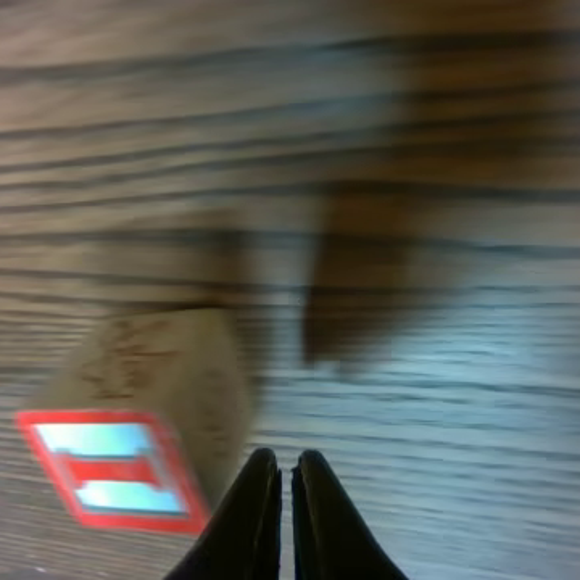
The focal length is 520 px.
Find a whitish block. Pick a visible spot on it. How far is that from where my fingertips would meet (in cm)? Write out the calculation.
Where the fingertips would meet: at (282, 479), depth ≈ 9.5 cm
Whitish block: at (132, 424), depth ≈ 8.5 cm
Ahead = object depth - fingertip depth = 8.5 - 9.5 = -1.0 cm
Right of the fingertips ≈ -2.4 cm
Down from the fingertips ≈ -1.3 cm
Distance = √(ahead² + right² + down²) = √((-1.0)² + (-2.4)² + (-1.3)²) = 2.9 cm
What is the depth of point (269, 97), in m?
0.083
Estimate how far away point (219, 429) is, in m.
0.101
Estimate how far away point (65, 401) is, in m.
0.089
